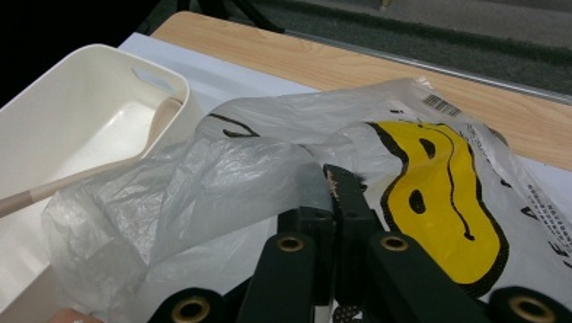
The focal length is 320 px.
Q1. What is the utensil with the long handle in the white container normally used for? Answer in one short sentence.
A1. It looks like a spoon or ladle, normally used for scooping, stirring or serving food.

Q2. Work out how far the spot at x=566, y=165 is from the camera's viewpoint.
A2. 0.296 m

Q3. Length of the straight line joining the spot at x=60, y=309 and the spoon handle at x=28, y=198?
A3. 0.112 m

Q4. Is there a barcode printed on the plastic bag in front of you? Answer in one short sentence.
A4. Yes, there is a barcode near the top edge of the bag.

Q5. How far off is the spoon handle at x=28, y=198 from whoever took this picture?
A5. 0.299 m

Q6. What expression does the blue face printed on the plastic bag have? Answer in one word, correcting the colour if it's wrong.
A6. Yellow

